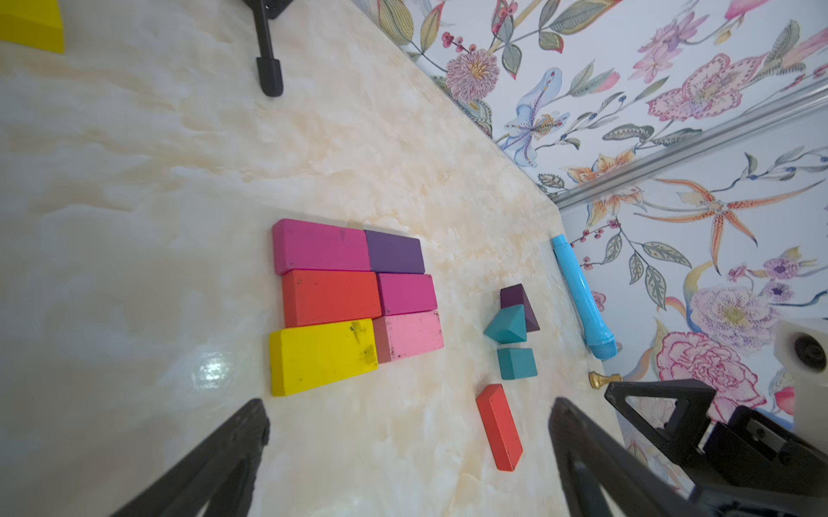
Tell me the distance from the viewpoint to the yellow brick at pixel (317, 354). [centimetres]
15.6 cm

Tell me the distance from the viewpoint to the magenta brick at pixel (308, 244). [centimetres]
17.2 cm

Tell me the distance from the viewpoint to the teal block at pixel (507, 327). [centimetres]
29.6 cm

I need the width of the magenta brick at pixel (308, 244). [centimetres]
2.8 cm

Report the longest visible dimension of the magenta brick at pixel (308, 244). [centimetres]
6.1 cm

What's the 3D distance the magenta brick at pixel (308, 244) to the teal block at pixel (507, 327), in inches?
8.5 in

